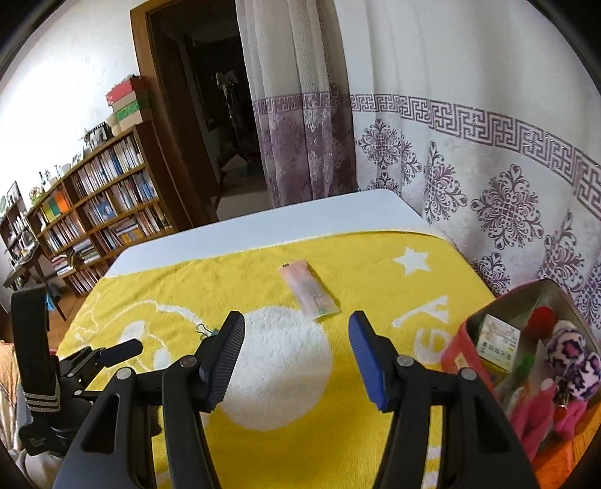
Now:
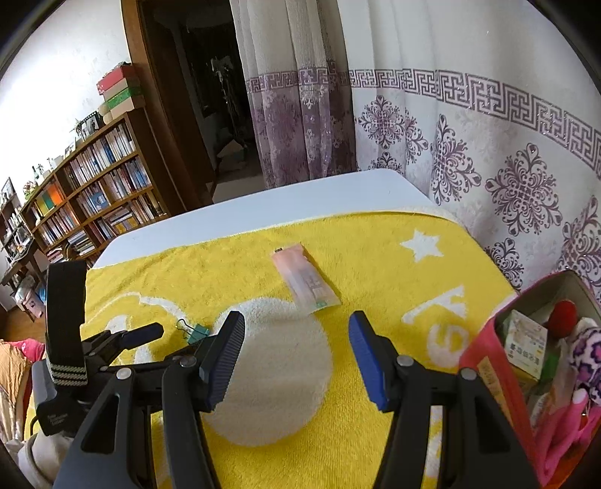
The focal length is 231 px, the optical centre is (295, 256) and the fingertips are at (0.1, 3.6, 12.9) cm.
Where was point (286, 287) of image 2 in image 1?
[292, 297]
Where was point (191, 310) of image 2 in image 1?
[208, 316]
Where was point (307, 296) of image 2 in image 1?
[311, 304]
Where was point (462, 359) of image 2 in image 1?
[443, 356]
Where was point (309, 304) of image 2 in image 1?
[313, 311]
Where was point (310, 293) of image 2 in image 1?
[314, 302]
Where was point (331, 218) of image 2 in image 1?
[331, 236]
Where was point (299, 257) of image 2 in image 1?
[303, 271]
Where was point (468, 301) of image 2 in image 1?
[451, 308]
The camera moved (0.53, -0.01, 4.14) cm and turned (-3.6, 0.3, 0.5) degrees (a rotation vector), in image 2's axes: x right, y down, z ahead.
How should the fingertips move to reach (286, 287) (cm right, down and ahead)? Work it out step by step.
Match in image 1: (292, 297)
Lens distortion: small
With the camera's turn undone = (292, 297) rotated by (3.6, -0.3, -0.5) degrees = (291, 282)
Disparity in x = 291 - 286 = 5 px, too small to triangulate
Estimated depth ≈ 25.9 cm
Right of the camera = (x - centre x) × depth / focal length = (286 - 295) × 25.9 / 231 = -1.0 cm
Down from the camera = (y - centre y) × depth / focal length = (287 - 256) × 25.9 / 231 = 3.5 cm
Offset = (right, down, depth) - fingertips = (-1.0, 3.5, 25.9) - (0.1, 3.6, 12.9) = (-1.1, -0.1, 13.0) cm
Would the fingertips close on that exact spot? no
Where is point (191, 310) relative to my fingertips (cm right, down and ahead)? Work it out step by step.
Match in image 1: (208, 316)
Lens distortion: too large to triangulate
Estimated depth ≈ 25.8 cm
Right of the camera ≈ -12.8 cm
Down from the camera ≈ 6.5 cm
Offset = (right, down, depth) - fingertips = (-12.8, 6.5, 25.8) - (0.1, 3.6, 12.9) = (-12.9, 2.9, 12.9) cm
Would the fingertips close on that exact spot? no
